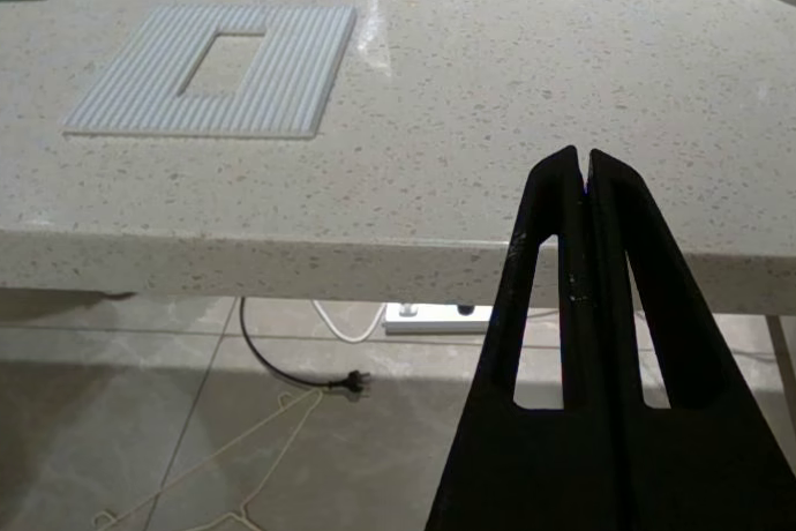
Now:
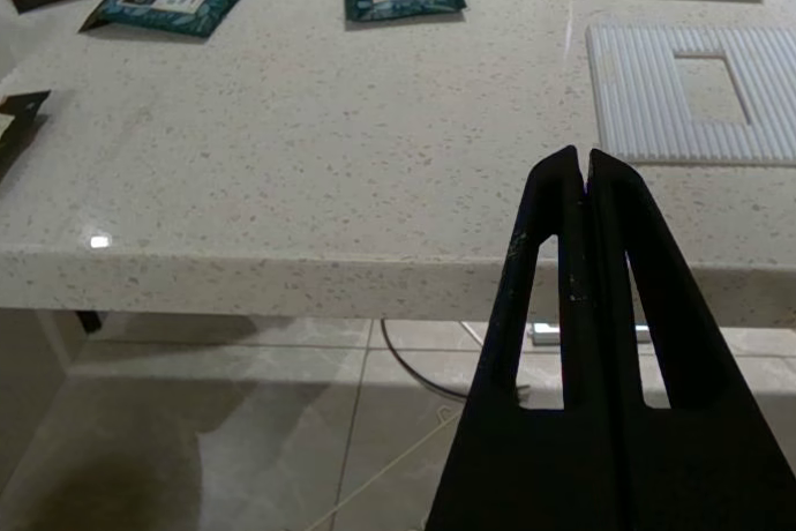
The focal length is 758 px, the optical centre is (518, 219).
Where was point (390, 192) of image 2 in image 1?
out of view
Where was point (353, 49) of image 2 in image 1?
out of view
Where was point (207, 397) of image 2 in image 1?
[54, 380]
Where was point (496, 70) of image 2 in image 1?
[33, 46]
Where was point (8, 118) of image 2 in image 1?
out of view
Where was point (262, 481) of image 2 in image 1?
[93, 463]
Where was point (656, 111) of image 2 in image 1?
[153, 85]
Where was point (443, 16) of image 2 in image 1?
out of view
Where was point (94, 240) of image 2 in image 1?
out of view
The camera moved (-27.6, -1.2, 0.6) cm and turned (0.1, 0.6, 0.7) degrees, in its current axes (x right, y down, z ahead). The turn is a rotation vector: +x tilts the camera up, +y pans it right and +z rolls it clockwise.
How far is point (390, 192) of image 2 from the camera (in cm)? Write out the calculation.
In image 1: out of view, so can't triangulate
Depth by eye ≈ 35.1 cm
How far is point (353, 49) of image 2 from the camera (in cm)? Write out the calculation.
In image 1: out of view, so can't triangulate
Depth by eye ≈ 44.4 cm
